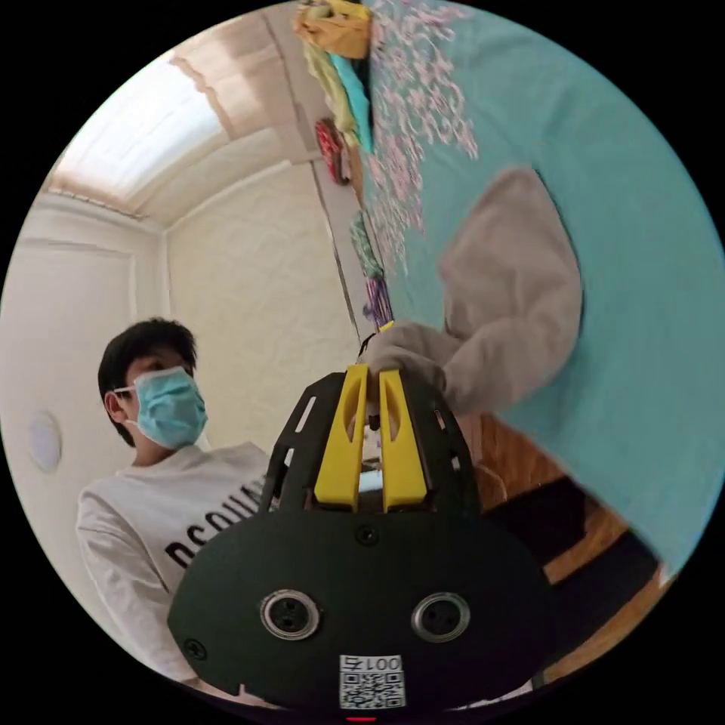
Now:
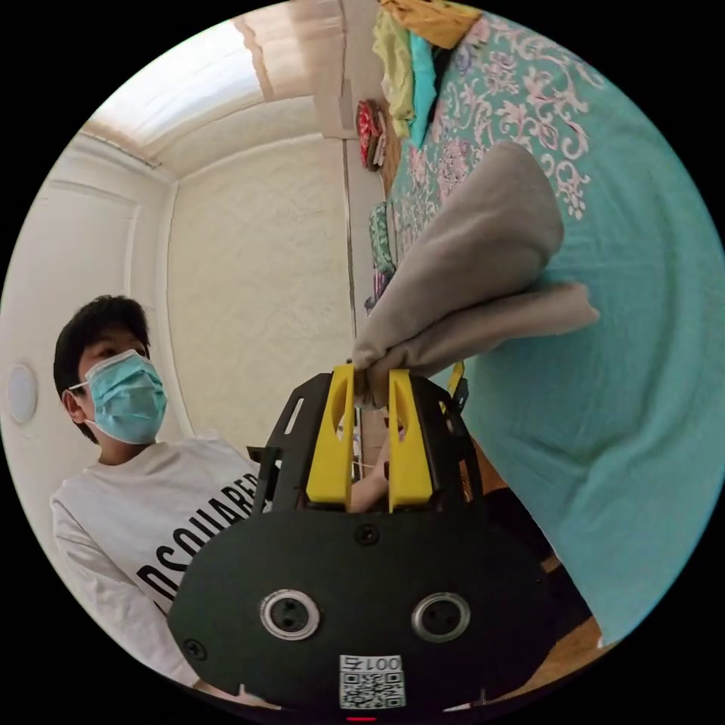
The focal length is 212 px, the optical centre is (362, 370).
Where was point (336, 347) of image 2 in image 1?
[343, 357]
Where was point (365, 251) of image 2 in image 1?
[353, 261]
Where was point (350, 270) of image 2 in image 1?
[342, 282]
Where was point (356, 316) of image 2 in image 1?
[357, 324]
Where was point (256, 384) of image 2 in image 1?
[275, 408]
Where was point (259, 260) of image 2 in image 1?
[257, 290]
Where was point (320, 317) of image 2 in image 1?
[324, 332]
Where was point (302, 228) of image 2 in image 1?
[291, 253]
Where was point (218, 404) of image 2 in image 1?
[242, 433]
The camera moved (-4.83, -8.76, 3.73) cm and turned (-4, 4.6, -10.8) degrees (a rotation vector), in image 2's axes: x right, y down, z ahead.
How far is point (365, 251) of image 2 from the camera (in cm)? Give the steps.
Same point in image 1: (353, 261)
Lens distortion: too large to triangulate
Depth by eye ≈ 162.7 cm
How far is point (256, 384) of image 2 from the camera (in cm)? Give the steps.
Same point in image 1: (275, 408)
Lens distortion: too large to triangulate
Depth by eye ≈ 197.2 cm
